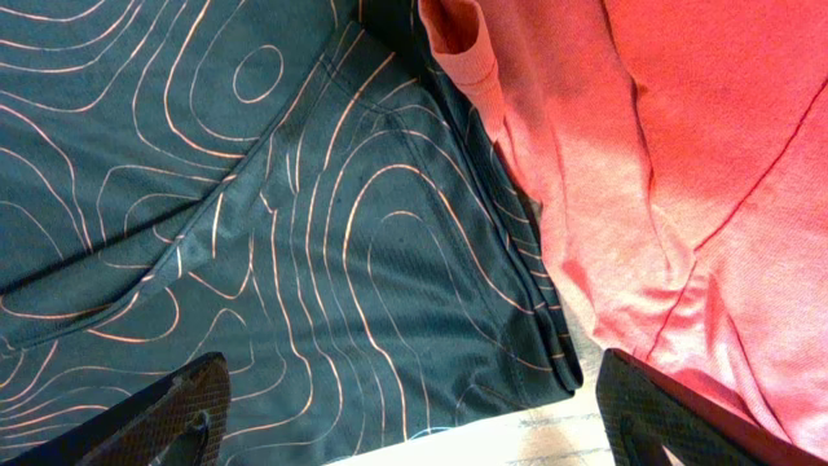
[INFO] the red T-shirt at (x=674, y=168) distance along gripper axis: 67 millimetres
[INFO] lateral correction for the red T-shirt at (x=674, y=168): Right
[INFO] wrist image vertical delta from the gripper axis to the red T-shirt at (x=674, y=168): 32 millimetres up
